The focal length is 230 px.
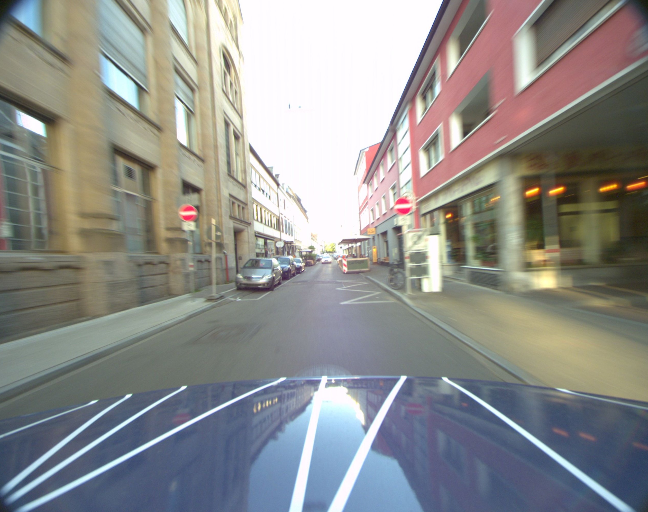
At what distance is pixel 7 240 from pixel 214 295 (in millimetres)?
14620

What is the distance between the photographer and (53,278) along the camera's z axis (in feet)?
18.9

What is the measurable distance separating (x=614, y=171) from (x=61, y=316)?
1478 centimetres

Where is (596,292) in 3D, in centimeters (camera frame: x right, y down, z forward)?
(702, 95, 599)

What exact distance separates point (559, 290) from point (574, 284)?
396 millimetres

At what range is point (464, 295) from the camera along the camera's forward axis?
7.24 m

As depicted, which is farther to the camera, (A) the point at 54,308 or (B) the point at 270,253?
(B) the point at 270,253

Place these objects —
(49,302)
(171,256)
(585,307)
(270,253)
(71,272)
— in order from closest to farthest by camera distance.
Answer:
1. (585,307)
2. (49,302)
3. (71,272)
4. (171,256)
5. (270,253)

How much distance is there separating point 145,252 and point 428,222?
43.3 ft

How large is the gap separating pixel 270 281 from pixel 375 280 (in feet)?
19.0

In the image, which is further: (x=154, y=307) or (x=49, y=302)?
(x=154, y=307)

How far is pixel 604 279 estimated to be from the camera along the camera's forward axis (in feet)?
20.3

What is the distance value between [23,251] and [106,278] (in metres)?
1.60

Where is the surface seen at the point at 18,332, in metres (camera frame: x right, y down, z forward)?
(-6.61, 1.67, 5.07)

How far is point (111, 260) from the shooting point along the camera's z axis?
266 inches

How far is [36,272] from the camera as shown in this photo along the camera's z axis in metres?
5.42

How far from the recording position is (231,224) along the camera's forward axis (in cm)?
1506

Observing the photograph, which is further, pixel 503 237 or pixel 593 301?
pixel 503 237

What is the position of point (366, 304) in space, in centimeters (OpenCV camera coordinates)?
(138, 158, 758)

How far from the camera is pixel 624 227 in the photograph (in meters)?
11.6

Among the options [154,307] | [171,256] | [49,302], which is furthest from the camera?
[171,256]

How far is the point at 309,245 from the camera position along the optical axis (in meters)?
71.7

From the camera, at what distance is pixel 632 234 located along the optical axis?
1161 cm
